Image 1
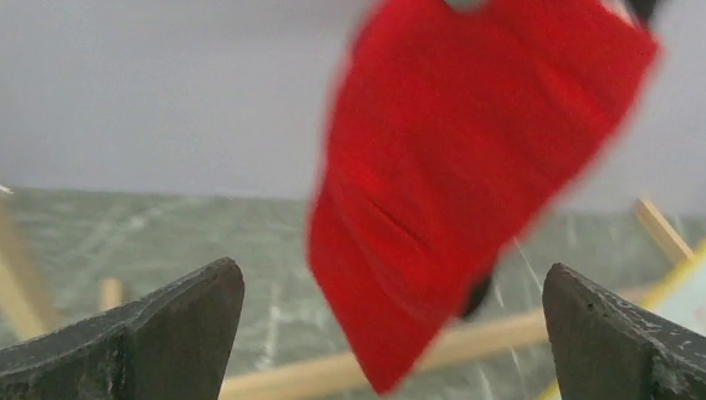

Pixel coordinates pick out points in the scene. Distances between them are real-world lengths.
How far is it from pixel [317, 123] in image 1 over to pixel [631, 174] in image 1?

Roughly 37.6 cm.

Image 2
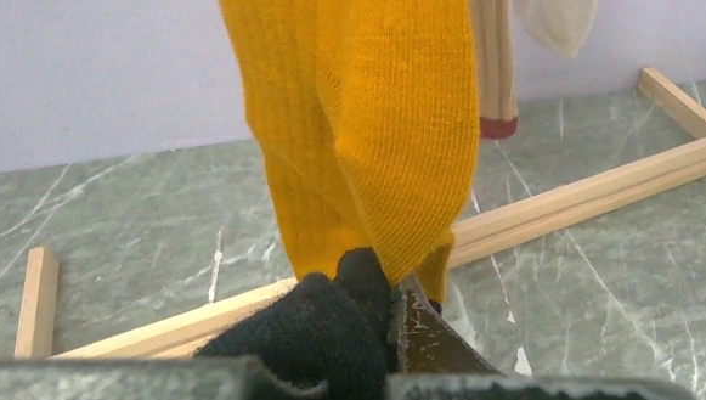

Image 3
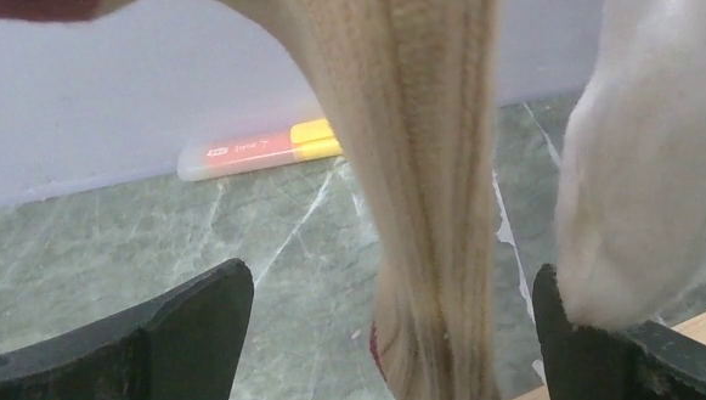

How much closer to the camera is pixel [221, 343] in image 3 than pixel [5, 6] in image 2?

33.8 cm.

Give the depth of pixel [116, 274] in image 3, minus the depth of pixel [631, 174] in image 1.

-28.6 cm.

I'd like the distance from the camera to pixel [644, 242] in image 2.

Roughly 40.2 cm.

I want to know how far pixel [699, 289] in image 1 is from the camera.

Roughly 31.1 cm.

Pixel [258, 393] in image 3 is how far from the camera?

Roughly 25.0 cm.

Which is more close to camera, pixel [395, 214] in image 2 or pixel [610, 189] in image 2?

Pixel [395, 214] in image 2.

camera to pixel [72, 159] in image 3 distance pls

Roughly 34.8 cm.

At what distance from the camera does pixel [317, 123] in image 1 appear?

Roughly 54.6 cm.

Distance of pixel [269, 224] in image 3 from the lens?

Roughly 30.8 cm.

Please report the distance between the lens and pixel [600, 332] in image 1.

Roughly 9.8 cm.

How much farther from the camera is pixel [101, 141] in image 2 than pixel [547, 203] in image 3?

28.4 cm.

